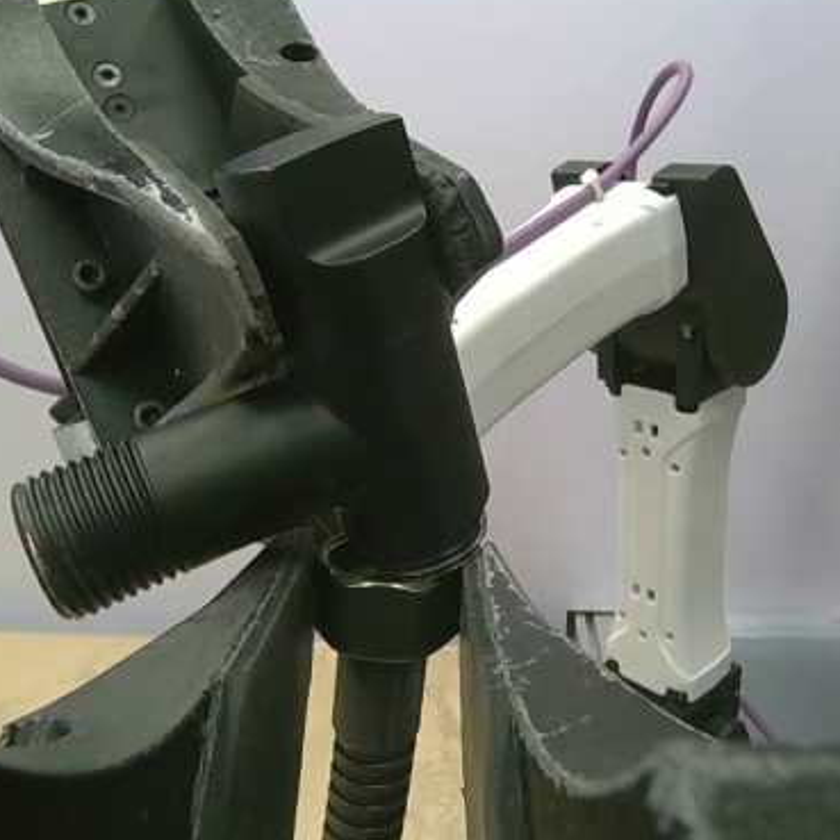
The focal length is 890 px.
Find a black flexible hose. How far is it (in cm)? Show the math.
Pixel: (353, 816)
Opposite edges: (328, 799), (407, 808)
Size in the image = √((407 - 328)² + (808 - 799)²) = 80 px
Real size ≈ 1.3 cm
Depth = focal length × real size / size in the image = 890 × 1.3 / 80 = 14.5 cm
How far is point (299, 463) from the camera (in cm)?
11.6
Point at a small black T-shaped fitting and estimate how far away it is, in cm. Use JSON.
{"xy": [353, 406], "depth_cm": 11.6}
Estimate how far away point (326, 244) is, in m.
0.106
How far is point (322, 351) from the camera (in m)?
0.112
